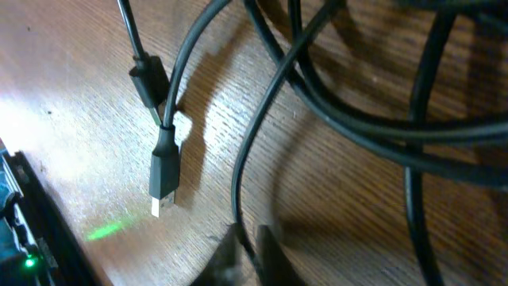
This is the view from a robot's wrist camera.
Operator: Are my fingertips within 10 centimetres of the plug at (164, 167)? (yes/no)
Robot: yes
